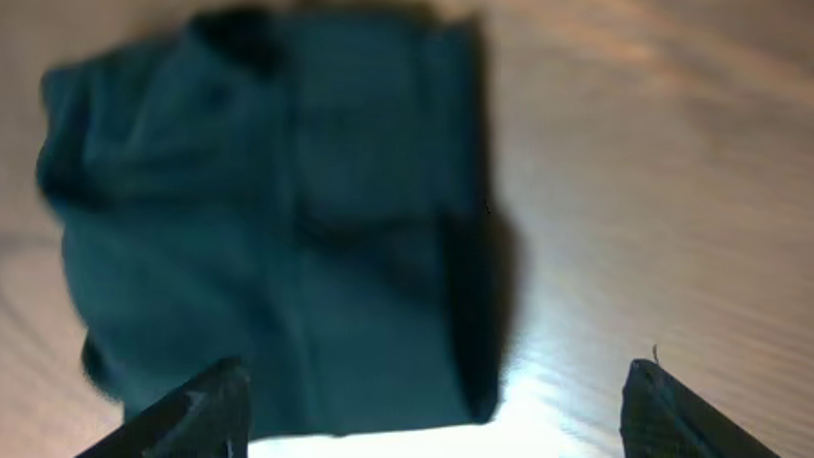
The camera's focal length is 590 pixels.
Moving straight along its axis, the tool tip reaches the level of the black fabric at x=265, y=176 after 0.160 meters.
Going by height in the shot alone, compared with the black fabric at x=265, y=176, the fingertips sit lower.
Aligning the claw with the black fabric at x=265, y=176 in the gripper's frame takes 0.075 meters to the left and 0.029 meters down.
